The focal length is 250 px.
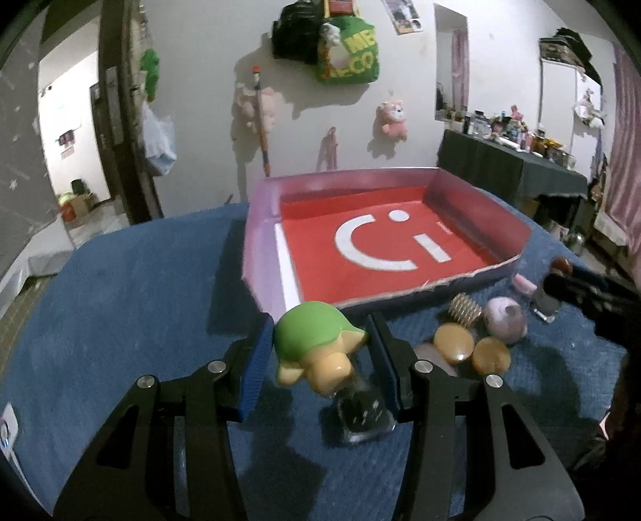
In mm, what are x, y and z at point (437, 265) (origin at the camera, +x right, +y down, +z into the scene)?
(143, 11, 274)

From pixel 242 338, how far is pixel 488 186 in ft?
4.540

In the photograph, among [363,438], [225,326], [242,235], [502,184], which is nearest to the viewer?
[363,438]

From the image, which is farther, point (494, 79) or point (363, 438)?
point (494, 79)

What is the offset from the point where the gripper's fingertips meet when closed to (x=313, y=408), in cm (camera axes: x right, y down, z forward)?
(-0.3, 7.3, 2.0)

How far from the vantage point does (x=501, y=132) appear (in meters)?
1.180

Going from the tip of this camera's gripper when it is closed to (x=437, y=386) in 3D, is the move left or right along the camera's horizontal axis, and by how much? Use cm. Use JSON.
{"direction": "right", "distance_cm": 3.7}

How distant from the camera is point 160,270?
0.922 feet

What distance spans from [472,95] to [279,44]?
1.299 meters

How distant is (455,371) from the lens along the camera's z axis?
0.163m

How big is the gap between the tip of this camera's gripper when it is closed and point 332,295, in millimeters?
111

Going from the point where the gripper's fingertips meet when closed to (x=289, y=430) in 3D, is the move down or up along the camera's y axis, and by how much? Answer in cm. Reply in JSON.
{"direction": "down", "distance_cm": 8.3}

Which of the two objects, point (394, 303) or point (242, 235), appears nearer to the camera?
point (394, 303)

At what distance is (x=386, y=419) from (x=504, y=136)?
6.142 feet

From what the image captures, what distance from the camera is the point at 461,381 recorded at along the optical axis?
0.067 meters

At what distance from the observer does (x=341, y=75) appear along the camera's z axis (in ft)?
3.125

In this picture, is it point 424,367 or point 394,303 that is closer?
point 424,367

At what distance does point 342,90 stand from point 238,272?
1.253m

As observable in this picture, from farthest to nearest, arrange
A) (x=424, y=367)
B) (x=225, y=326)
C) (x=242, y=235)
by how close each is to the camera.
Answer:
(x=242, y=235), (x=225, y=326), (x=424, y=367)

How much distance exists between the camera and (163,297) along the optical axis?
0.241 m

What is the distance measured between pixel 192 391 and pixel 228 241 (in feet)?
0.954

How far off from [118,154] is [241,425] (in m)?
0.715

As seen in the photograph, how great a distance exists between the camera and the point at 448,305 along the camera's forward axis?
0.220 meters

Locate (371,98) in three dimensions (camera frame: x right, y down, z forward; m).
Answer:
(0.295, -0.877, 1.158)

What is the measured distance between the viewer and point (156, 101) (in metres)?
0.918

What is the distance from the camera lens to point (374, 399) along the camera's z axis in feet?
0.452

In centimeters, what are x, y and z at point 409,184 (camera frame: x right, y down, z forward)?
(15.4, -12.1, 38.5)
